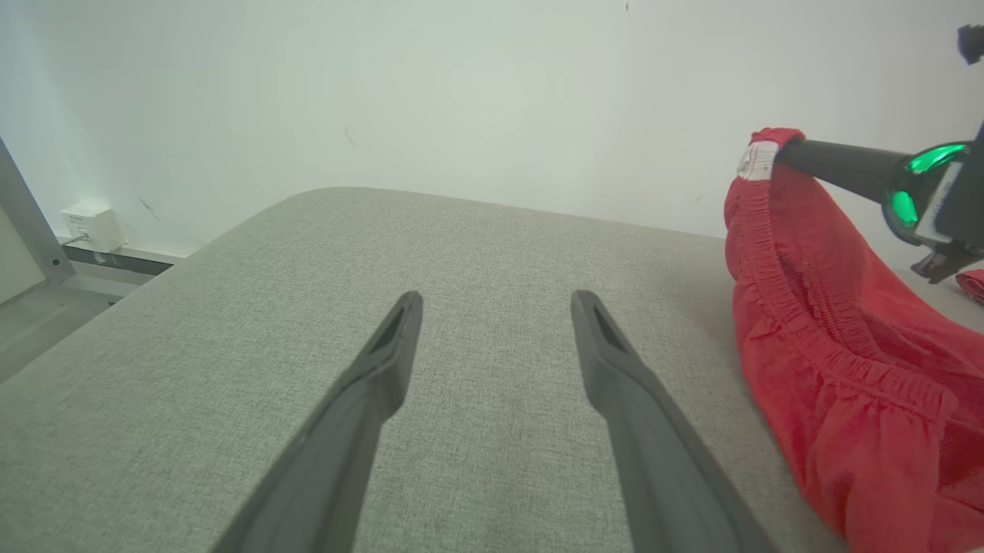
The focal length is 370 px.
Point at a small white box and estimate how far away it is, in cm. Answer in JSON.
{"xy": [90, 220], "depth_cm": 73.3}
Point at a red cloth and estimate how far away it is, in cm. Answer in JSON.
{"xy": [862, 367], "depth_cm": 17.8}
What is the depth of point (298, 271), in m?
0.319
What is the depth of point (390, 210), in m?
0.441
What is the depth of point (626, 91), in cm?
54.3
